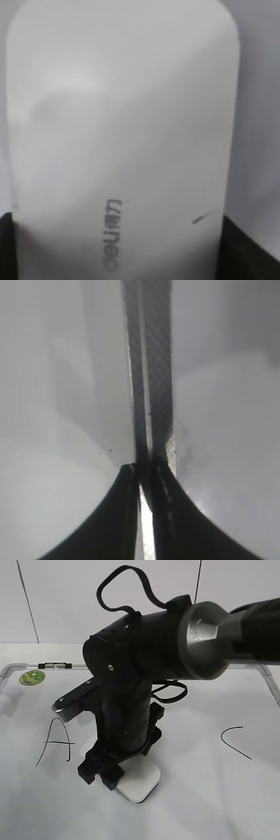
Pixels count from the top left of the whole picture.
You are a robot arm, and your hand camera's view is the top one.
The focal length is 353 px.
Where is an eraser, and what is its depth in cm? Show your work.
Pixel: (121, 158)
Opposite edges: (12, 173), (227, 173)
Span in pixels = 227 − 12 = 215 px
Physical span ≈ 5.9 cm
Depth = focal length × physical span ÷ span in pixels = 353 × 5.9 ÷ 215 = 9.7 cm
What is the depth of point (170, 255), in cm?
9.8
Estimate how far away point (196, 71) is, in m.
0.09
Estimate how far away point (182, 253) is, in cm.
9.8
